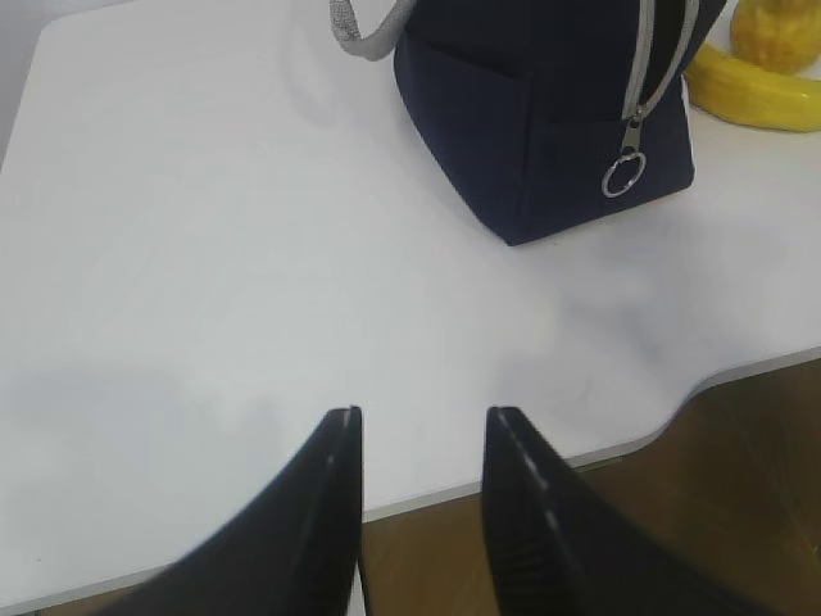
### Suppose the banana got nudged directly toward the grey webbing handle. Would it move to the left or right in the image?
Left

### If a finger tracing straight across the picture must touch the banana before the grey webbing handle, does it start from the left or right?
Right

